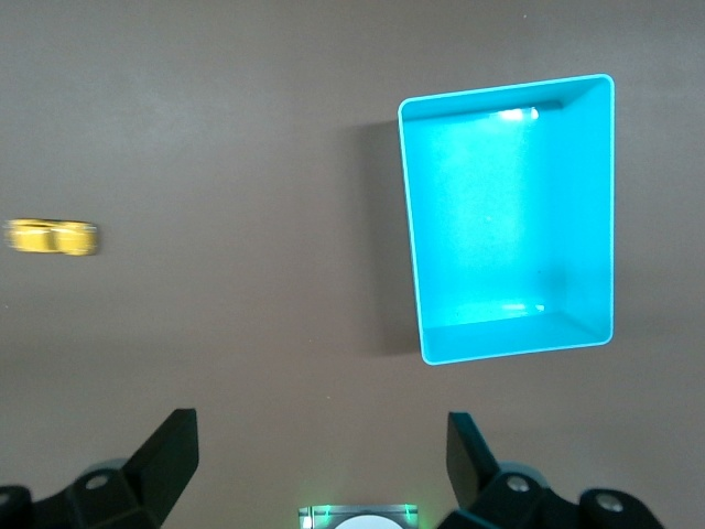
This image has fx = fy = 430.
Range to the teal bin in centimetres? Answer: 60.6 cm
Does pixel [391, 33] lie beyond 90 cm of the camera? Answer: No
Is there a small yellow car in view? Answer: Yes
